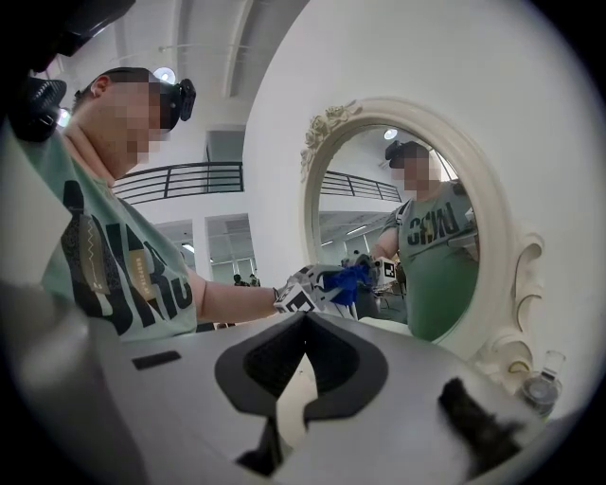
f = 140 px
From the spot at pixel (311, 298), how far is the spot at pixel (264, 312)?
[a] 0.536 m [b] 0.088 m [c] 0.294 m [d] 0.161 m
d

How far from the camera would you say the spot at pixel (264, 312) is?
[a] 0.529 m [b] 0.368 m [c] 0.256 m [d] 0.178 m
b

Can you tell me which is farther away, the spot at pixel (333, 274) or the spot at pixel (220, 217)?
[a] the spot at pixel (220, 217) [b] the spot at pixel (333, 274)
a

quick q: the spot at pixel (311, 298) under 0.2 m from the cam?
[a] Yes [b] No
b

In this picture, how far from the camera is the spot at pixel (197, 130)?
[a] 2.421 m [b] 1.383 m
a

